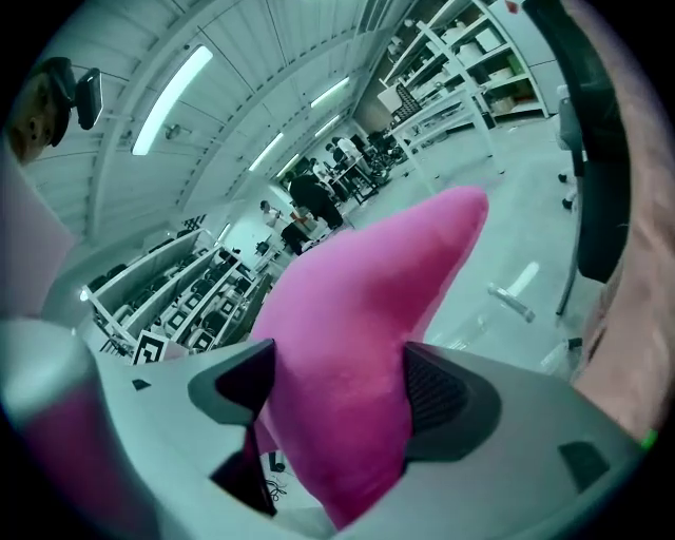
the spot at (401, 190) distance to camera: 2.2 m
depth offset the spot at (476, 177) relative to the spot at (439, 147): -1.2 m
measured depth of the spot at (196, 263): 1.7 m
